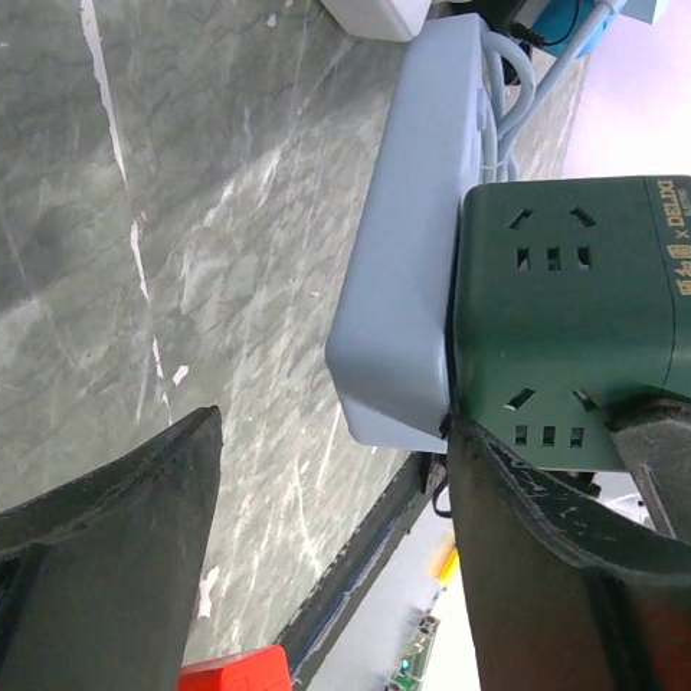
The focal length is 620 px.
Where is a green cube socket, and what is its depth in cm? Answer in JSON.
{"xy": [603, 310], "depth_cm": 12.4}
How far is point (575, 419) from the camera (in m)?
0.14
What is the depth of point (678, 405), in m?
0.13
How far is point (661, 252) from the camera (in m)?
0.13
